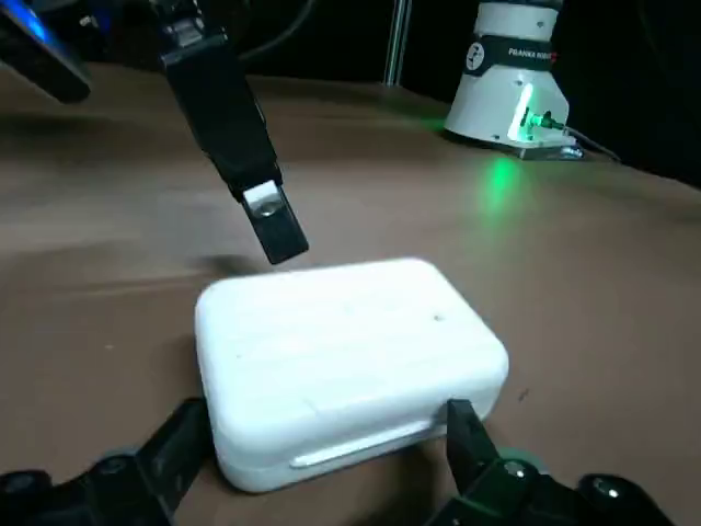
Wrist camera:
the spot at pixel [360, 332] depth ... 147 mm
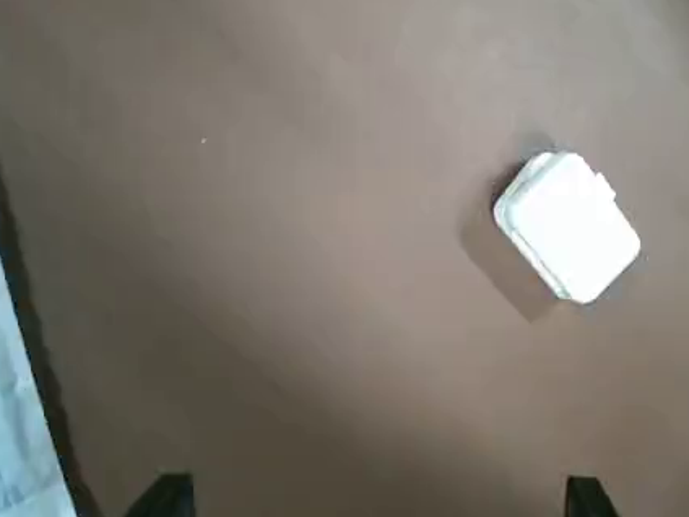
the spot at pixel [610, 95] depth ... 540 mm
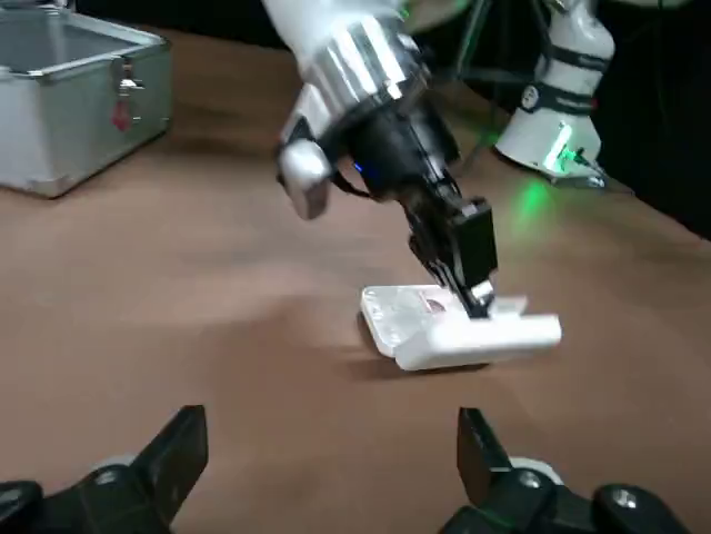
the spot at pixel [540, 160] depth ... 795 mm
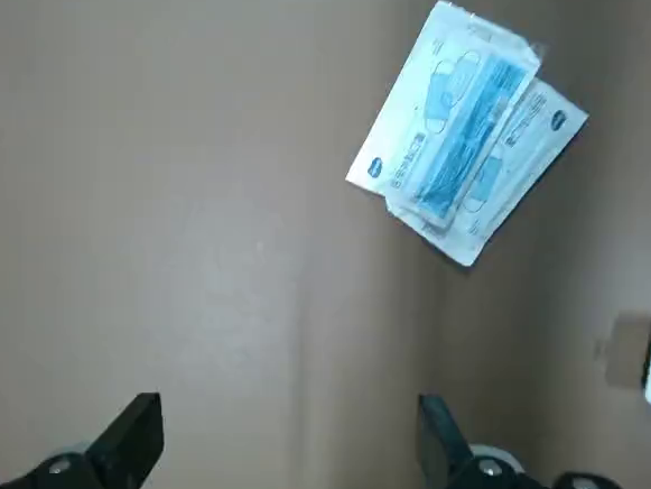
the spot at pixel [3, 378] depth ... 621 mm
